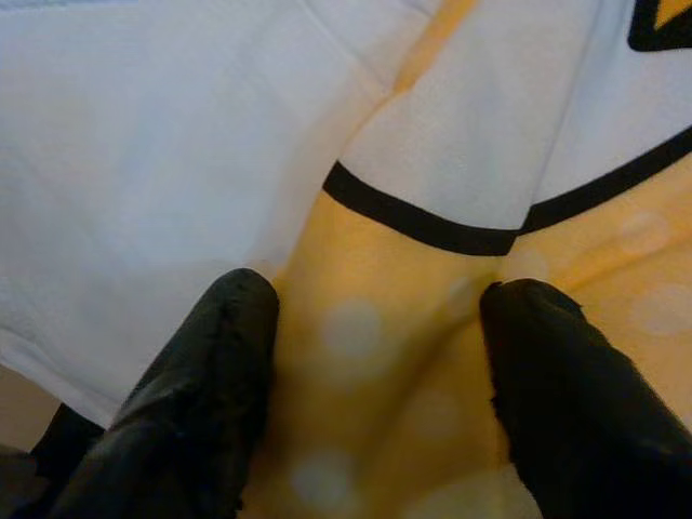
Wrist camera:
Range to the spot at pixel 355,383 (centimeters)? Roughly is fine.
Answer:
9 cm.
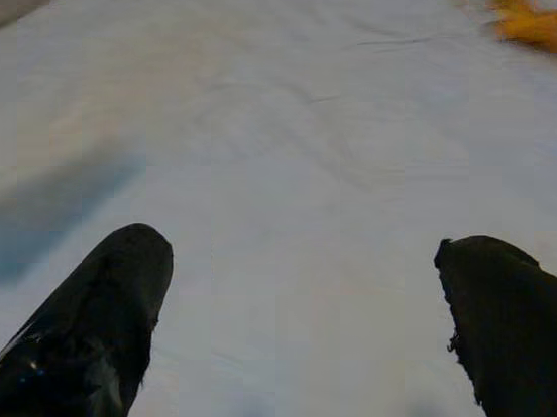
Range to the spot at pixel 472,95 (centimeters)? Roughly is fine.
Answer:
43 cm.
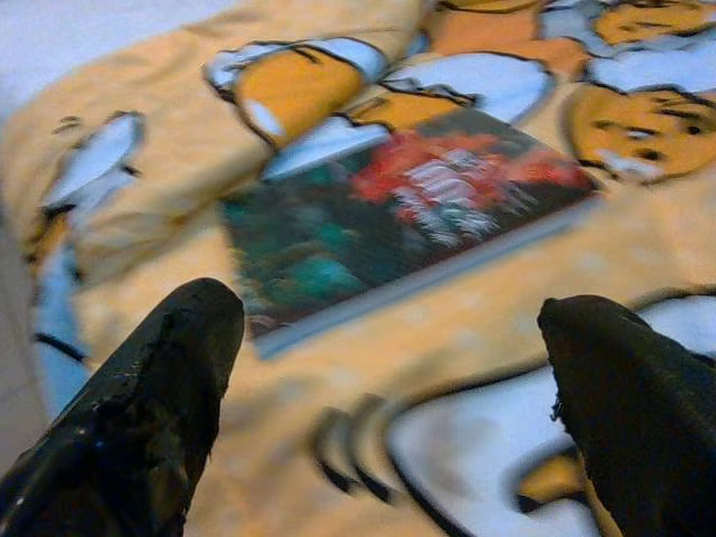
Range to the spot at pixel 454,182 (centimeters)? Roughly is fine.
Answer:
27 cm.
